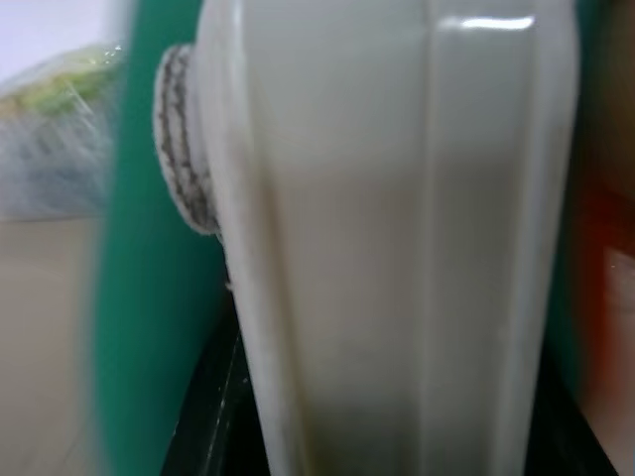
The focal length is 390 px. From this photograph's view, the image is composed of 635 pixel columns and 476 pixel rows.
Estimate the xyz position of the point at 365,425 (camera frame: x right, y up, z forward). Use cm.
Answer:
(0.7, -2.8, 5.8)

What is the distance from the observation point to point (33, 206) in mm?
401

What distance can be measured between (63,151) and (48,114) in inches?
1.43

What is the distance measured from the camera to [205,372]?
0.061 metres

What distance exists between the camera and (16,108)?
1.181 feet

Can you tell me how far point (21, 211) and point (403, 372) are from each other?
480 mm

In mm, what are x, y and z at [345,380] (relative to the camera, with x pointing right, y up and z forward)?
(4, -20, 56)

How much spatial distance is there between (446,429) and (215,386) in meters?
0.035

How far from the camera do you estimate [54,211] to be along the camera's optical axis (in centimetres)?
41.1

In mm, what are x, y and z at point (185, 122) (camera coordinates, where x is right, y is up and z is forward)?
(-19, 17, 57)

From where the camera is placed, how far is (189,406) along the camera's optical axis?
0.058 m

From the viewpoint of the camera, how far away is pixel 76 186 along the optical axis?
1.286 ft

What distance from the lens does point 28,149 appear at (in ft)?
1.208

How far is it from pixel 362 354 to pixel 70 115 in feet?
1.443

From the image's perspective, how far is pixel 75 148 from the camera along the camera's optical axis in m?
0.377

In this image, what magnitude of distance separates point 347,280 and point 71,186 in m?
0.425

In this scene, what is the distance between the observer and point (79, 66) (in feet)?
1.409

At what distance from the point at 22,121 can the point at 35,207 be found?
0.090 m
